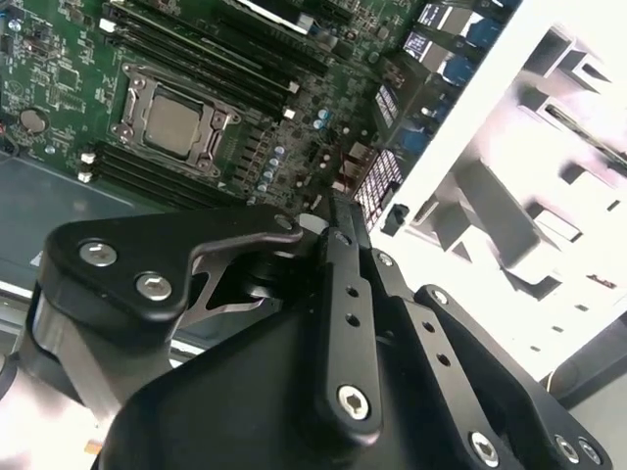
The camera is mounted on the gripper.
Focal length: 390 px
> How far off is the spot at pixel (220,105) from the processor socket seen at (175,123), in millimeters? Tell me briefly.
I get 42 mm.
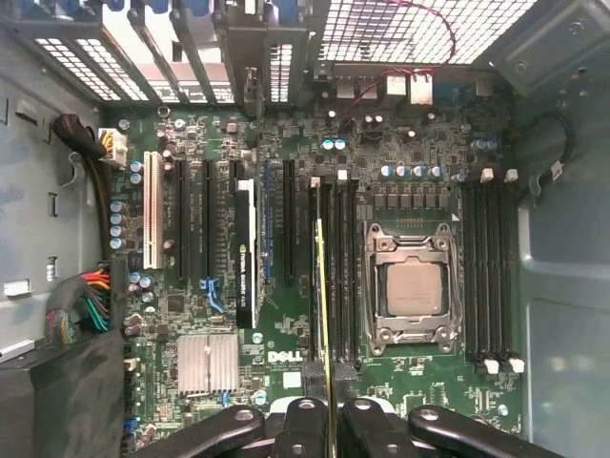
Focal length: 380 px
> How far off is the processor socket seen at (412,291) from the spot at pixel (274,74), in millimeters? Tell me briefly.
I get 185 mm.
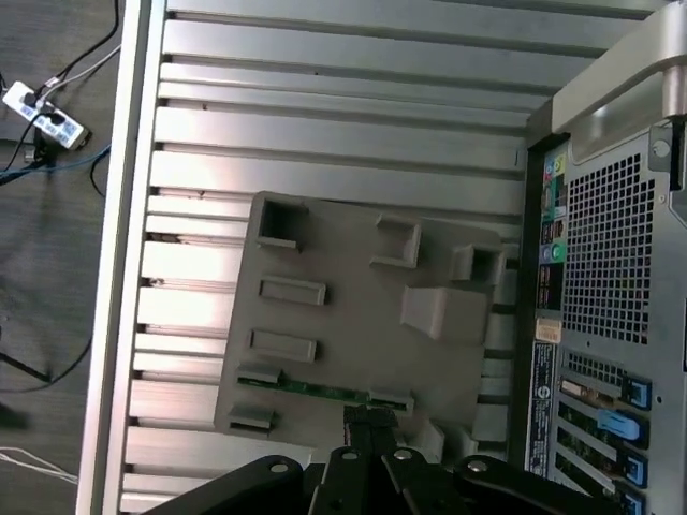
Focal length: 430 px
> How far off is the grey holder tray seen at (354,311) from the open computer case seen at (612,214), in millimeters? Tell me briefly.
I get 199 mm.
